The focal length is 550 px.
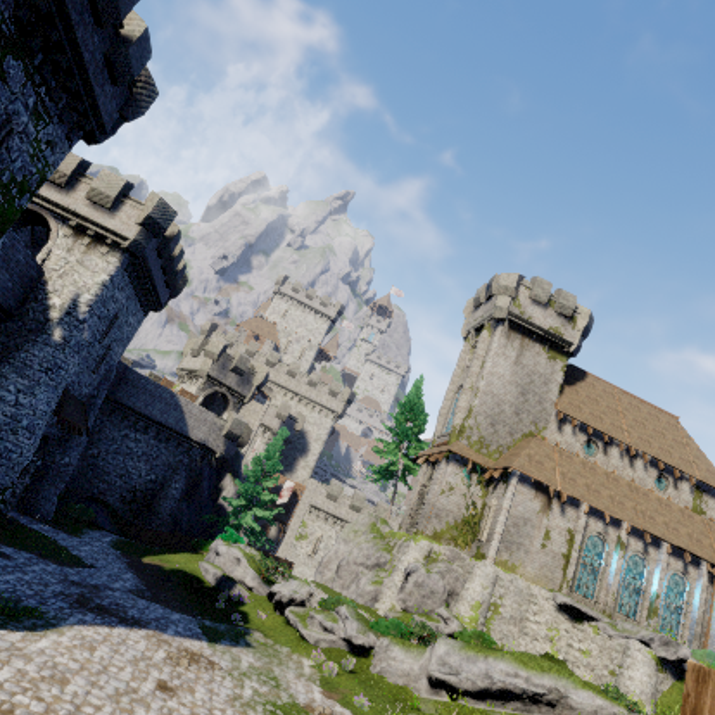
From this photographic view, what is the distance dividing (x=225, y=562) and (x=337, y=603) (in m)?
8.52

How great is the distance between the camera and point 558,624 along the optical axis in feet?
106

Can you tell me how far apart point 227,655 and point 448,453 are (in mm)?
21540

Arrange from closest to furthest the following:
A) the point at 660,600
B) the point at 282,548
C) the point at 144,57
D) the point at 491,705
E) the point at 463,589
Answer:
1. the point at 144,57
2. the point at 491,705
3. the point at 463,589
4. the point at 660,600
5. the point at 282,548

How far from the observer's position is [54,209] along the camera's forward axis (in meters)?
27.8

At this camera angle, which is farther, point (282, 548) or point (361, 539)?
point (282, 548)

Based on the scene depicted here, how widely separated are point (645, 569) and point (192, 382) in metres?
38.6

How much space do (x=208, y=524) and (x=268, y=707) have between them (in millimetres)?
30891

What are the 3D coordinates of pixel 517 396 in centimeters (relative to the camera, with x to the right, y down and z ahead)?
(1150, 259, 3993)

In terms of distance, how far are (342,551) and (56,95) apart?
3576 centimetres

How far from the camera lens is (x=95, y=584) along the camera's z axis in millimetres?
23169

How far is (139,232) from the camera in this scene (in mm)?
28297

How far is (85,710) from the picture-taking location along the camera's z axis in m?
11.6

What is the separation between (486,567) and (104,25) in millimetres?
31605

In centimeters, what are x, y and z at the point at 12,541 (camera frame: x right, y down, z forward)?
(-1448, 759, 2419)

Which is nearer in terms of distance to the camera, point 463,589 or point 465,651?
point 465,651

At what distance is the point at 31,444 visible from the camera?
26103 mm

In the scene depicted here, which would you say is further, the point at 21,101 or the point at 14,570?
the point at 14,570

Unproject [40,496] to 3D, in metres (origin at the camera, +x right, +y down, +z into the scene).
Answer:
(-17.88, 7.66, 32.23)

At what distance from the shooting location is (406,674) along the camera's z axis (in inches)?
946

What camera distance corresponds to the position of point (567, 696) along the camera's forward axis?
21.3 metres

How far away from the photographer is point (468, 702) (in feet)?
74.3

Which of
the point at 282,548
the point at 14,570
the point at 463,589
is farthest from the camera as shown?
the point at 282,548
